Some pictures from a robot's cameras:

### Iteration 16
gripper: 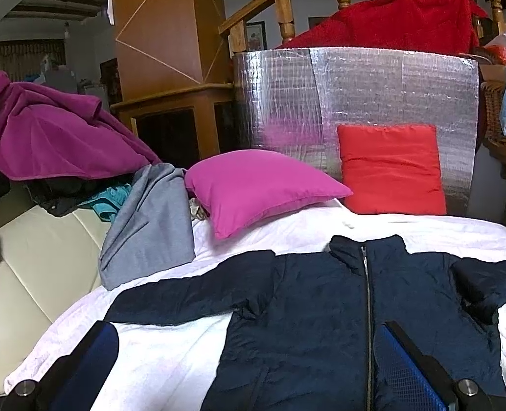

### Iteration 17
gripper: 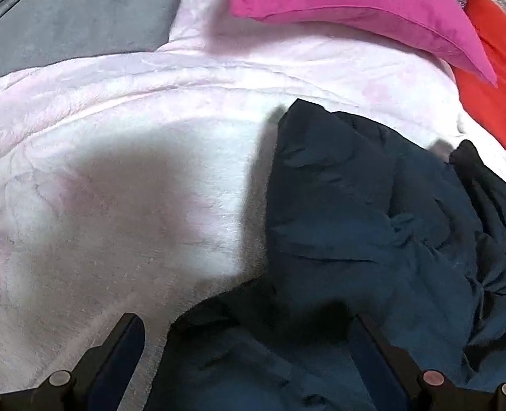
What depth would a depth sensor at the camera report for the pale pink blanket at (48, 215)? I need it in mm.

The distance from the camera to the pale pink blanket at (48, 215) comes out to 161 millimeters.

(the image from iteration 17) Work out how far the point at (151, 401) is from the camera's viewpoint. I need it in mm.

The picture puts the point at (151, 401) at a depth of 118 millimeters.

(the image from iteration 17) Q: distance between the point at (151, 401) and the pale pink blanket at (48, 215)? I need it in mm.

The distance separating the point at (151, 401) and the pale pink blanket at (48, 215) is roughly 130 millimeters.

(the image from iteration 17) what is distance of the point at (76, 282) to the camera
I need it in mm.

The range from the camera to the point at (76, 282) is 144 millimeters.

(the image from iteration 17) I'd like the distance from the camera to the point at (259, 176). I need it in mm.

Seen from the camera, the point at (259, 176) lies at a depth of 217 millimeters.

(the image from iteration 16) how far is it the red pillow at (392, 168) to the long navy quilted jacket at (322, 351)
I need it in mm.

Between the red pillow at (392, 168) and the long navy quilted jacket at (322, 351), the distance is 797 millimeters.

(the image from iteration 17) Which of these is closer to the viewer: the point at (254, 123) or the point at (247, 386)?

Weighing the point at (254, 123) against the point at (247, 386) for camera distance, the nearer is the point at (247, 386).

